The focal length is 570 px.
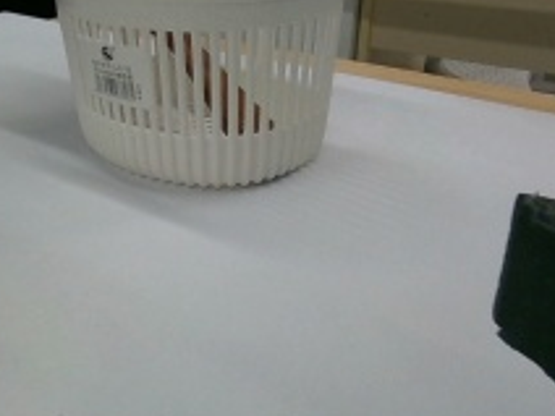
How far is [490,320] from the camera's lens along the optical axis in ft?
0.724

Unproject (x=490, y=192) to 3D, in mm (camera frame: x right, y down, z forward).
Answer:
(103, -8, 302)

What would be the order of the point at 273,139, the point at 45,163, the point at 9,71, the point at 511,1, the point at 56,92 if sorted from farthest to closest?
the point at 511,1 > the point at 9,71 > the point at 56,92 > the point at 45,163 > the point at 273,139

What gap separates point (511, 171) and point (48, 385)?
10.03 inches

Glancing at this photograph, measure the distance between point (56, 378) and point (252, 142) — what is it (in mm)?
145

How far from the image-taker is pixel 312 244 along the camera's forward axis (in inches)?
10.07

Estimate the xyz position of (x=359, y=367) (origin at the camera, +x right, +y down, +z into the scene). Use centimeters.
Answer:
(2.6, 5.2, 19.7)

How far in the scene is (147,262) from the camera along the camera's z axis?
23.8cm

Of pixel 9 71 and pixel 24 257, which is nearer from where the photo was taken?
pixel 24 257

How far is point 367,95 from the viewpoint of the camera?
414 millimetres

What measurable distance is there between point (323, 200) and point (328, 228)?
25 millimetres

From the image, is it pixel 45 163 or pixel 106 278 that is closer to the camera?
pixel 106 278

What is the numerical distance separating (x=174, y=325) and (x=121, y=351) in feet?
0.071

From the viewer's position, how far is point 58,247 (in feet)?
0.798

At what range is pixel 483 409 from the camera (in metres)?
0.187

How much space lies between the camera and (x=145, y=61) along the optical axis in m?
0.250

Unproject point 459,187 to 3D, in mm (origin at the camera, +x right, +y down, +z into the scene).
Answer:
(90, -11, 306)

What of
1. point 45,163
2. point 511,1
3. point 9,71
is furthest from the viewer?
point 511,1

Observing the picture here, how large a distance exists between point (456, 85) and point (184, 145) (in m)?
0.291

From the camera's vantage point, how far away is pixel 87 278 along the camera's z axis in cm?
22.6

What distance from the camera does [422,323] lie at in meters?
0.217

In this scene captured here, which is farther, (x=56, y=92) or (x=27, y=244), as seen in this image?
(x=56, y=92)
